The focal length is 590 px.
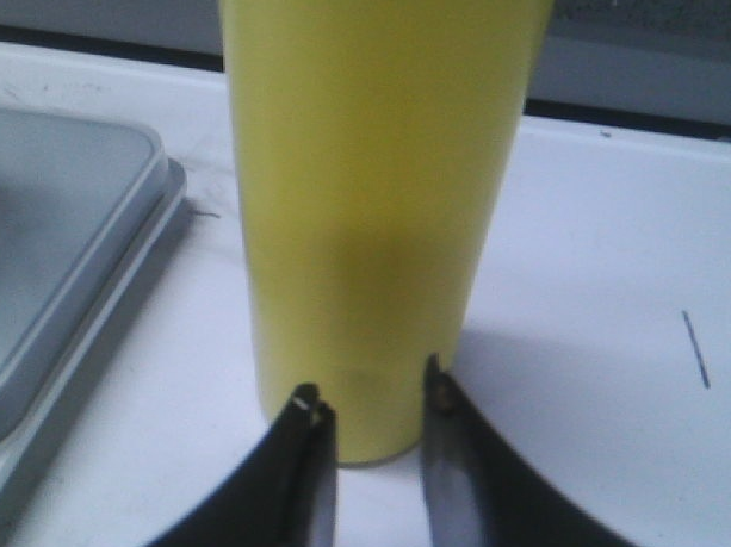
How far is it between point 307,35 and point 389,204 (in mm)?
35

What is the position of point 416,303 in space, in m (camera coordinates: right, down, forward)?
(0.012, 0.007, 0.137)

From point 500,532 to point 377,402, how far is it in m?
0.097

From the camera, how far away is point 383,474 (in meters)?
0.179

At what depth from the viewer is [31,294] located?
17.4 cm

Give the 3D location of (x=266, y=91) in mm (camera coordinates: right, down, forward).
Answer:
(-19, -34, 110)

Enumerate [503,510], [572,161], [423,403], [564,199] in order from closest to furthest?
[503,510] < [423,403] < [564,199] < [572,161]

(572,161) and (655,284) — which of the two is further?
(572,161)

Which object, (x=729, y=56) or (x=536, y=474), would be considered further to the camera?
(x=729, y=56)

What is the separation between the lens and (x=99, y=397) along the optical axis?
19.1 centimetres

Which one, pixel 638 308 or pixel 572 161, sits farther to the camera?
pixel 572 161

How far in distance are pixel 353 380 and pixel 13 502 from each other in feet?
0.329

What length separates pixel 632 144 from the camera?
33.6 cm

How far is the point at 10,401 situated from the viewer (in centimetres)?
15.7

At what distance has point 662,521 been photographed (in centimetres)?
17.6

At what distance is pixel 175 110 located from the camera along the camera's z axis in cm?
32.8

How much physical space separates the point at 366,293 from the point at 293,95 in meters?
0.048

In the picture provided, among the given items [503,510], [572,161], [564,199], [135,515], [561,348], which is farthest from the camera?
[572,161]

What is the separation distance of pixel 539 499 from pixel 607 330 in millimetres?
173

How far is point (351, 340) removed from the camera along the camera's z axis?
0.146 meters

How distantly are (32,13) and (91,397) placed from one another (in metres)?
0.286

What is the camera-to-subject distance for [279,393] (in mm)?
172

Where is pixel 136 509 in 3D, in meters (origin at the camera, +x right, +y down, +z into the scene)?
(-0.064, 0.066, 0.166)
